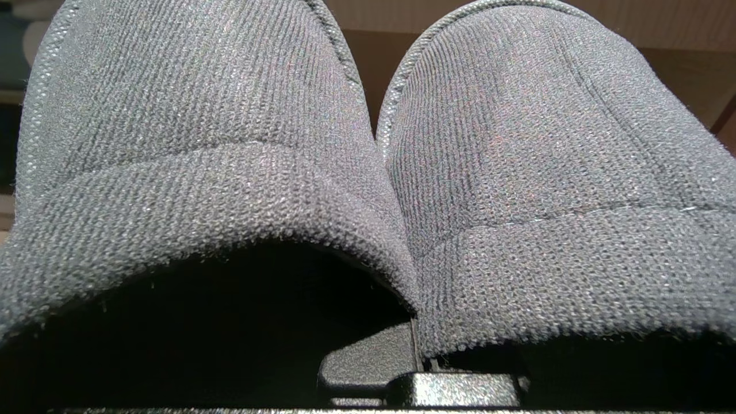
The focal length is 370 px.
The point at (629,30) has a depth from the camera of 60.8 cm.
